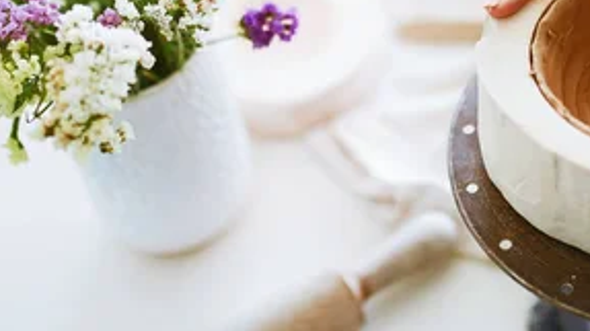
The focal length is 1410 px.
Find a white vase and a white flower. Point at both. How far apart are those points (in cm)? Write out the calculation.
White vase: at (175, 163), depth ≈ 95.3 cm
White flower: at (91, 81), depth ≈ 75.3 cm
Gap in the image plane ≈ 6.9 cm
Depth gap = 95.3 - 75.3 = 20.0 cm
Total distance = √(gap in the image plane² + depth gap²) = √(6.9² + 20.0²) = 21.2 cm
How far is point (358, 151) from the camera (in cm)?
107.3
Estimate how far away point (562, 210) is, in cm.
77.4
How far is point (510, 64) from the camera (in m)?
0.80
